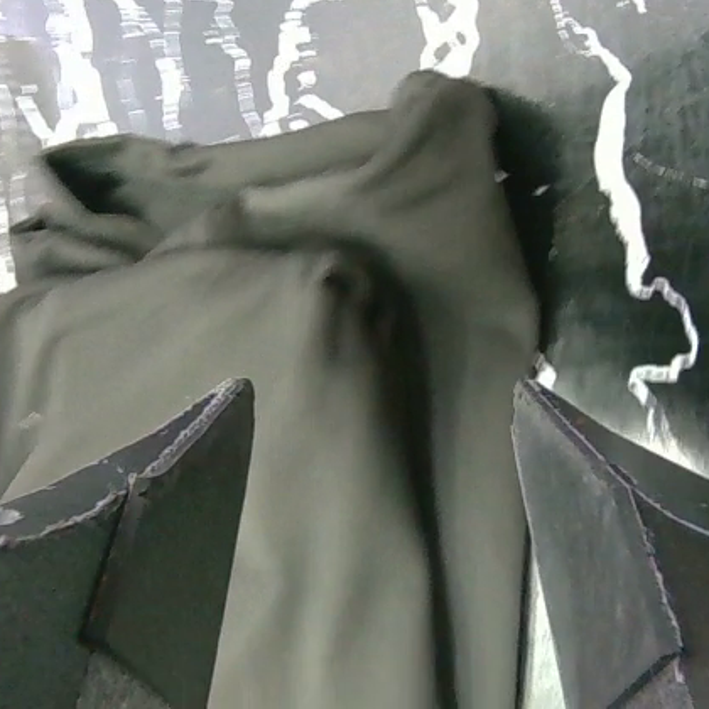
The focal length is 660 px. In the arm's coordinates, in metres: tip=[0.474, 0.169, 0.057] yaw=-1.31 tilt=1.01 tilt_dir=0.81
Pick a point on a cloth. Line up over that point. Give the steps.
Cloth: at (333, 262)
Where the gripper would land: (478, 373)
Gap right in the picture ≈ -0.031 m
Gap up in the picture ≈ 0.030 m
Picture right, in the arm's axes = (cos(yaw), sin(yaw)) = (cos(-1.31), sin(-1.31)) = (0.258, -0.966)
Picture up, in the arm's axes = (-sin(yaw), cos(yaw)) = (0.966, 0.258)
Move = gap right * picture right + gap up * picture up = -0.031 * (0.258, -0.966) + 0.030 * (0.966, 0.258) = (0.021, 0.038) m
New position = tip + move = (0.474, 0.169) + (0.021, 0.038) = (0.495, 0.207) m
Length of the move = sqrt(0.021^2 + 0.038^2) = 0.043 m
Lined up before the move (within 0.02 m)? 0.043 >= 0.02, so no
